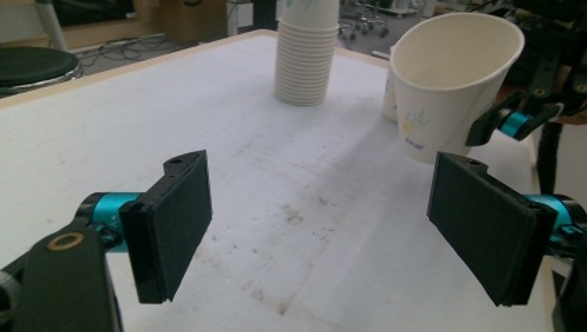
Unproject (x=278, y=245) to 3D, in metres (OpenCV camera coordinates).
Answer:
(-0.010, 0.057, 0.213)

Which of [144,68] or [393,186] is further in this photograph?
[144,68]

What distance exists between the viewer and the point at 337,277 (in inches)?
7.75

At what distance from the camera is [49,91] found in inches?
14.05

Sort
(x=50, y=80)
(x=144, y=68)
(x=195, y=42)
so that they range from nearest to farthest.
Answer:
(x=144, y=68) < (x=50, y=80) < (x=195, y=42)

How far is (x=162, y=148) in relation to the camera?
0.290 metres

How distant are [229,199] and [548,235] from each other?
0.687 feet

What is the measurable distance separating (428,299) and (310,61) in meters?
0.274

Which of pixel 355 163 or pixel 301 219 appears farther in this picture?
pixel 355 163

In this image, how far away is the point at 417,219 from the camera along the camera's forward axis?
24.8 centimetres

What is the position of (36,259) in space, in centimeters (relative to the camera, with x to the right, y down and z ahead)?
(-4.8, 1.7, 5.6)

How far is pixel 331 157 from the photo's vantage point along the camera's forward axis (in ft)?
1.003

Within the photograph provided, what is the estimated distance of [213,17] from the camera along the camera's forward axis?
242.5 centimetres

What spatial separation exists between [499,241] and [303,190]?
0.194 m

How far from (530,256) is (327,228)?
6.64 inches

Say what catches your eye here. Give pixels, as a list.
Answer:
- cup (449, 83)

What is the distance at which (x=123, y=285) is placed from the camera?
17.9 cm

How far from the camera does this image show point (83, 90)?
0.368m
